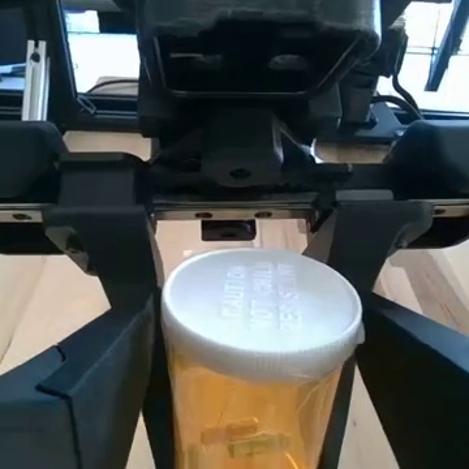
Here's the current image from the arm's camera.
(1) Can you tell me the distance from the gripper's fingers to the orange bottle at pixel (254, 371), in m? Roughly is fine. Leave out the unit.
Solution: 0.03
